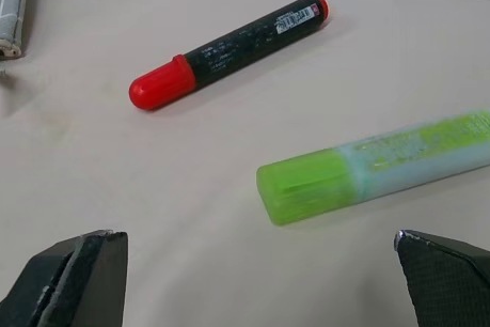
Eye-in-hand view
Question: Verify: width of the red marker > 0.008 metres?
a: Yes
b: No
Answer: a

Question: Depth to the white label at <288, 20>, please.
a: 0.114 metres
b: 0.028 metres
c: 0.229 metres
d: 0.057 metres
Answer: c

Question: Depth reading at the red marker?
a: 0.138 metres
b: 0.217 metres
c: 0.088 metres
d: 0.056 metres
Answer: b

